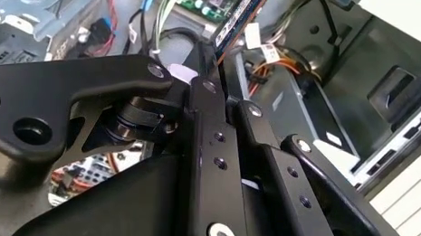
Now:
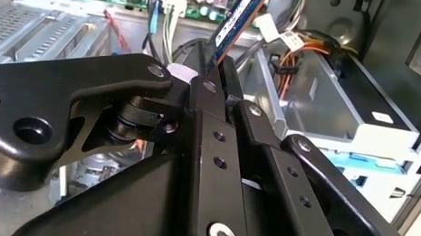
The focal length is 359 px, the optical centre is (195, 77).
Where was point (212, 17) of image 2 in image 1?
[204, 12]
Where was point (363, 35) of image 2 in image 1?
[329, 66]
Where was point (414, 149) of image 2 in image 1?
[352, 172]
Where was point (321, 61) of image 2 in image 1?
[291, 78]
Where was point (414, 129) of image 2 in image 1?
[356, 155]
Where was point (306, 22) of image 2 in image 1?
[285, 40]
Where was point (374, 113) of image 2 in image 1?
[328, 133]
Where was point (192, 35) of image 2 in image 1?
[180, 23]
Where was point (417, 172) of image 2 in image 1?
hidden
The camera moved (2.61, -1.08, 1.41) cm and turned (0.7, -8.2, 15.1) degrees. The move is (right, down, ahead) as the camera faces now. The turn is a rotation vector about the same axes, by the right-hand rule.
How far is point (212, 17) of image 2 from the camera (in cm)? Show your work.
Match in image 1: (204, 12)
Lens distortion: small
With the camera's turn undone = (204, 12) rotated by (-0.7, 8.2, -15.1) degrees = (238, 9)
Parallax in x = 238 - 212 = 26 px
Pixels from centre = 238 - 195 = 43 px
Depth = (focal length · move right - pixels from centre · move ahead) / parallax = (359 · 2.61 - 43 · 1.41) / 26 = (936.99 - 60.63) / 26 = 876.36 / 26 = 33.7 cm
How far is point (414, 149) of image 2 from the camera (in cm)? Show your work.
Match in image 1: (352, 172)
Lens distortion: small
With the camera's turn undone = (352, 172) rotated by (-0.7, 8.2, -15.1) degrees = (440, 130)
Parallax in x = 440 - 414 = 26 px
Pixels from centre = 440 - 195 = 245 px
Depth = (focal length · move right - pixels from centre · move ahead) / parallax = (359 · 2.61 - 245 · 1.41) / 26 = (936.99 - 345.45) / 26 = 591.54 / 26 = 22.8 cm
